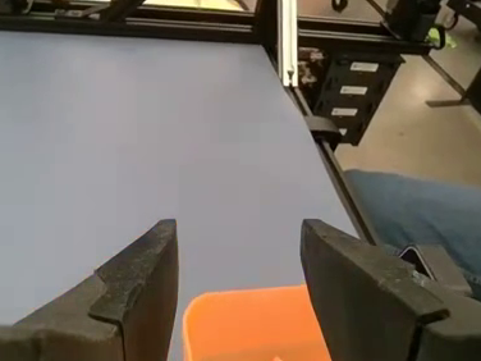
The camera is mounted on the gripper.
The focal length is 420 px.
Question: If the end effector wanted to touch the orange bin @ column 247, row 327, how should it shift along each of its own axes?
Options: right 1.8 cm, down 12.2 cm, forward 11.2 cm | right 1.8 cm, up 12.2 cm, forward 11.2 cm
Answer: right 1.8 cm, down 12.2 cm, forward 11.2 cm

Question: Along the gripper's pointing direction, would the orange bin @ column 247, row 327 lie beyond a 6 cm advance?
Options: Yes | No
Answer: Yes

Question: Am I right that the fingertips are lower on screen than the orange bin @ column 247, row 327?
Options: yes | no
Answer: no

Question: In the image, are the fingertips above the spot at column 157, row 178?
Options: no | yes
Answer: no

